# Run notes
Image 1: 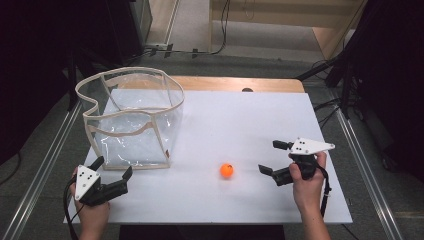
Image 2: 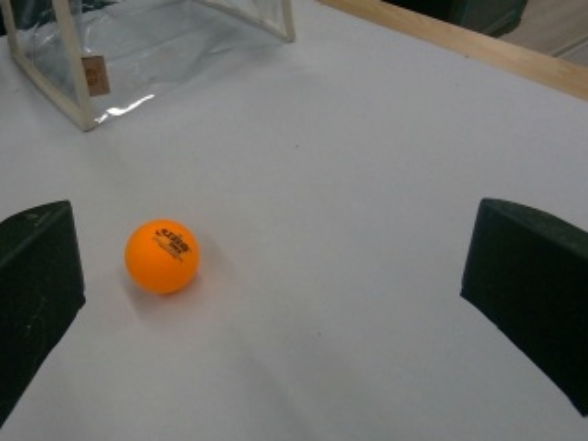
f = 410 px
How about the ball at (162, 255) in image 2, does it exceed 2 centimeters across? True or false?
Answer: true
